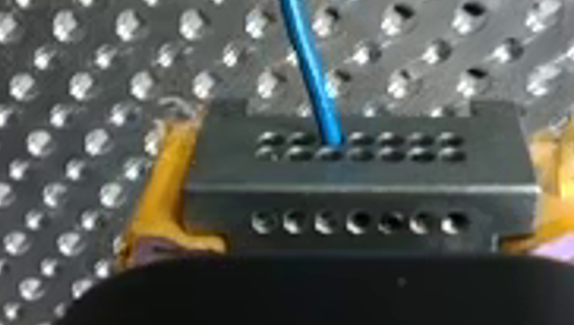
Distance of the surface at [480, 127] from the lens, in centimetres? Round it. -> 13 centimetres
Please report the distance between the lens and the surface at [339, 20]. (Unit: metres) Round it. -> 0.27 metres
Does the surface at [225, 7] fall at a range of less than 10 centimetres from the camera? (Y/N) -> N
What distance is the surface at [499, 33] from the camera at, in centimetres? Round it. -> 26 centimetres
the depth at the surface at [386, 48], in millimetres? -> 274 millimetres
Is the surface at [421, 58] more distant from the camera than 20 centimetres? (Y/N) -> Y
